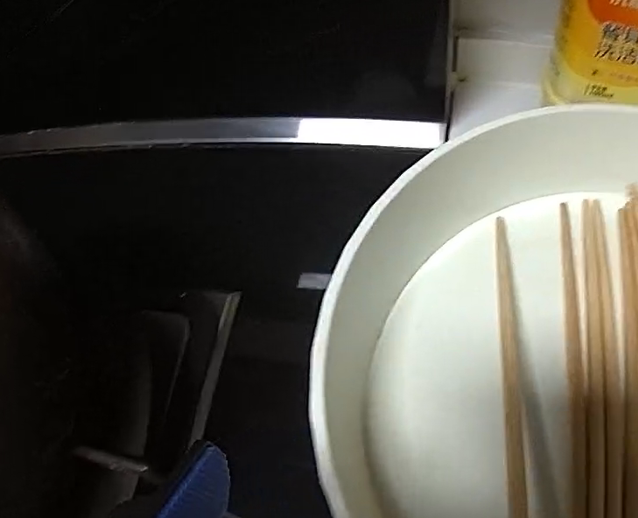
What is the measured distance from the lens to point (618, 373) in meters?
0.21

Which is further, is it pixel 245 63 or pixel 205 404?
pixel 245 63

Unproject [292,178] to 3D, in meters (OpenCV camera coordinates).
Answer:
(-0.018, -0.054, 0.358)

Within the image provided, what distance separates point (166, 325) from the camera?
0.30m

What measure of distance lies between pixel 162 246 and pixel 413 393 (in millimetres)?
196

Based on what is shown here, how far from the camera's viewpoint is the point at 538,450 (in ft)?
0.67

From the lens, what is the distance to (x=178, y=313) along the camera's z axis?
1.002ft

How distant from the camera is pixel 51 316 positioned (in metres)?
0.20

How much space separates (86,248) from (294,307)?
6.68 inches

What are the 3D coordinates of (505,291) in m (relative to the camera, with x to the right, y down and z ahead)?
(0.091, 0.016, 0.251)

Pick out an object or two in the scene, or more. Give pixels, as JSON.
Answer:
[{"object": "plate", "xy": [338, 411]}]

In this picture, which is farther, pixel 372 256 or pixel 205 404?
pixel 205 404

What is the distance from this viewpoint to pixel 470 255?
0.27 m

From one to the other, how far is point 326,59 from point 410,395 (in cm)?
21.9

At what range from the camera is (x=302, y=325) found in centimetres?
29.1

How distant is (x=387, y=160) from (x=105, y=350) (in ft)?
0.70

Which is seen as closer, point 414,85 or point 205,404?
point 205,404

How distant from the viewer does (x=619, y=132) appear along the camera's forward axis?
247 millimetres
